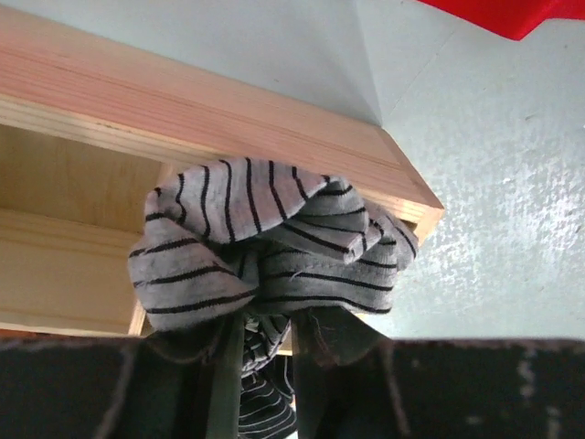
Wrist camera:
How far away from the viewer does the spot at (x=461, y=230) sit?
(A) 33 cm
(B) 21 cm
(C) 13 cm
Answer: (B) 21 cm
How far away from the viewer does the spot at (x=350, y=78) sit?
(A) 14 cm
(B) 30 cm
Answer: (A) 14 cm
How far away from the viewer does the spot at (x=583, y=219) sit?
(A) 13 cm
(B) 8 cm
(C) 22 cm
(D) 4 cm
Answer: (C) 22 cm
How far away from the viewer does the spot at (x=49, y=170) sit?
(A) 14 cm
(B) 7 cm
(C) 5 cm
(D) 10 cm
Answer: (A) 14 cm
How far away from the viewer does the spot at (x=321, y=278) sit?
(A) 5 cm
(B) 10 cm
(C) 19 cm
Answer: (B) 10 cm
